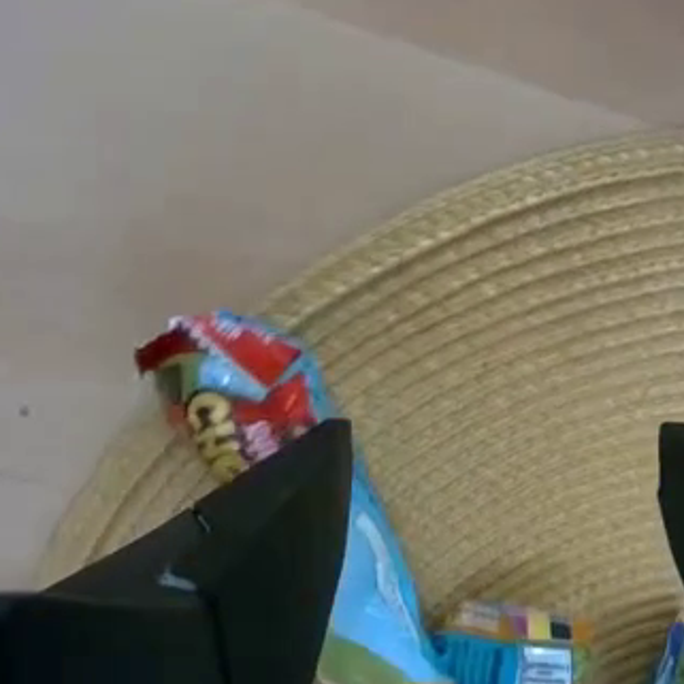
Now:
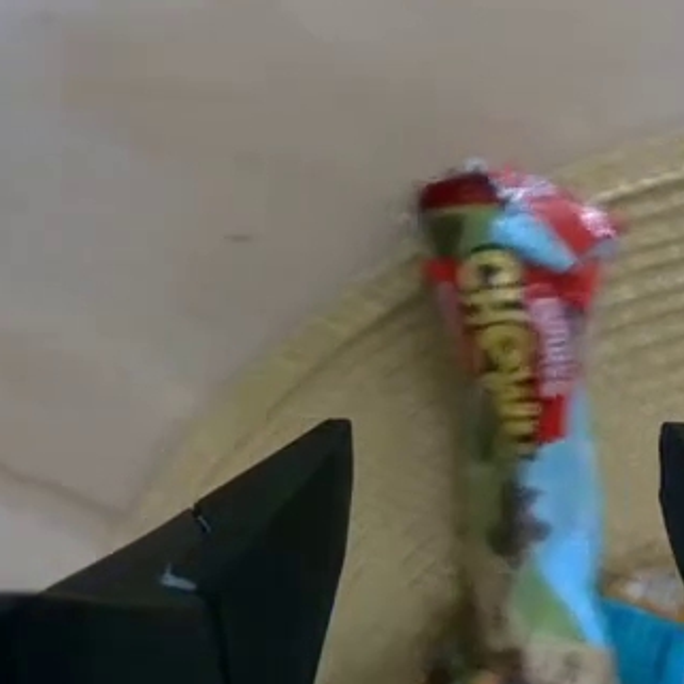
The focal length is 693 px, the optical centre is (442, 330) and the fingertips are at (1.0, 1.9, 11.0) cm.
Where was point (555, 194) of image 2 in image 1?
[241, 334]
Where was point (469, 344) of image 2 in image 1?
[219, 465]
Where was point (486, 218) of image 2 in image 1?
[196, 365]
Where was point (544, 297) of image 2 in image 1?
[254, 423]
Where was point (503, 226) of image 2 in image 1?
[209, 370]
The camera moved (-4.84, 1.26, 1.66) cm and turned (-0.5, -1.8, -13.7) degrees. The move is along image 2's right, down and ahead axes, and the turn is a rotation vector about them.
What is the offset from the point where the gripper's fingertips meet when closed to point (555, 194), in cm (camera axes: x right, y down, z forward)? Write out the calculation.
Same point in image 1: (241, 334)
Lens distortion: small
Without the rotation = (241, 334) rotated by (0.5, 1.8, 13.7) degrees = (270, 283)
Disparity in x = 270 - 555 = -285 px
Pixels from centre = 270 - 442 = -172 px
Depth = (focal length * move right - pixels from centre * move ahead) / disparity = (693 * (-4.84) - (-172) * 1.66) / (-285) = (-3354.12 - (-285.52)) / (-285) = -3068.6 / (-285) = 10.8 cm
Right of the camera = (x - centre x) * depth / focal length = (555 - 442) * 10.8 / 693 = 1.8 cm
Down from the camera = (y - centre y) * depth / focal length = (194 - 330) * 10.8 / 693 = -2.1 cm
From the fingertips = (right, down, depth) - fingertips = (1.8, -2.1, 10.8) - (1.0, 1.9, 11.0) = (0.8, -4.0, -0.2) cm
Would the fingertips close on that exact spot? no
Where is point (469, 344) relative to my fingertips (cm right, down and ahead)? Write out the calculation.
Same point in image 1: (219, 465)
Lens distortion: small
Without the rotation = (219, 465) rotated by (0.5, 1.8, 13.7) degrees = (218, 404)
Disparity in x = 218 - 469 = -251 px
Pixels from centre = 218 - 442 = -224 px
Depth = (focal length * move right - pixels from centre * move ahead) / disparity = (693 * (-4.84) - (-224) * 1.66) / (-251) = (-3354.12 - (-371.84)) / (-251) = -2982.28 / (-251) = 11.9 cm
Right of the camera = (x - centre x) * depth / focal length = (469 - 442) * 11.9 / 693 = 0.5 cm
Down from the camera = (y - centre y) * depth / focal length = (344 - 330) * 11.9 / 693 = 0.2 cm
From the fingertips = (right, down, depth) - fingertips = (0.5, 0.2, 11.9) - (1.0, 1.9, 11.0) = (-0.5, -1.7, 0.9) cm
Would the fingertips close on that exact spot? maybe
